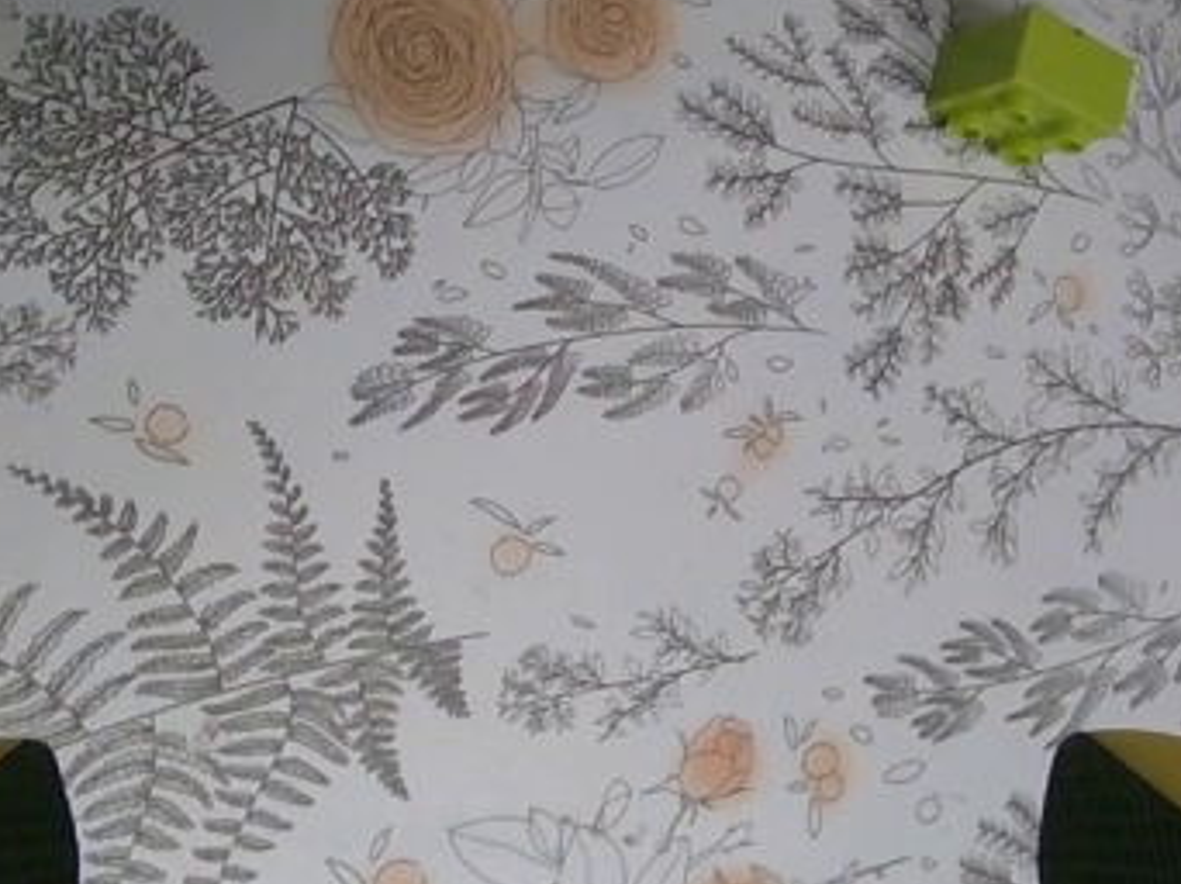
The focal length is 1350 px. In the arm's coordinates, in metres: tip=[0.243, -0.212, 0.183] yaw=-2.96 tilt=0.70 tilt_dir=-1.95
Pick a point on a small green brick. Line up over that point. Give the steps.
Small green brick: pixel (1027, 88)
Where the gripper would land: (179, 601)
Offset right in the picture ~ 0.176 m
Offset up in the picture ~ 0.104 m
Picture right, in the arm's axes = (cos(yaw), sin(yaw)) = (cos(-2.96), sin(-2.96)) = (-0.984, -0.181)
Picture up, in the arm's axes = (-sin(yaw), cos(yaw)) = (0.181, -0.984)
Move = offset right * picture right + offset up * picture up = 0.176 * (-0.984, -0.181) + 0.104 * (0.181, -0.984) = (-0.154, -0.134) m
Goal = tip + move = (0.243, -0.212) + (-0.154, -0.134) = (0.089, -0.346) m
Length of the move = sqrt((-0.154)**2 + (-0.134)**2) = 0.204 m
Lined up before the move (within 0.02 m)? 0.204 >= 0.02, so no
